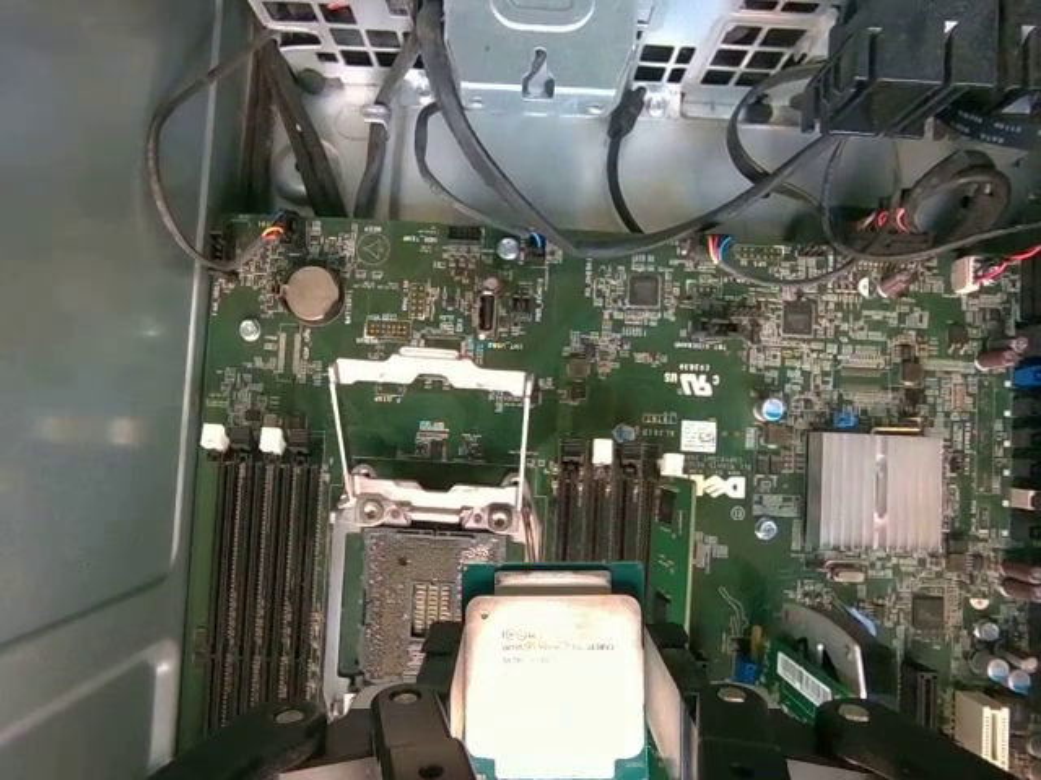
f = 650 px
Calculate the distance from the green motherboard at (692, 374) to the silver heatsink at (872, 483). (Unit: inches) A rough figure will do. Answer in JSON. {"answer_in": 3}
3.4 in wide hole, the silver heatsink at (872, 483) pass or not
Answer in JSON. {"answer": true}
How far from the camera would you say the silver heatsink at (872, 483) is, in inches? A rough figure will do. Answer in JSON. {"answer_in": 9}
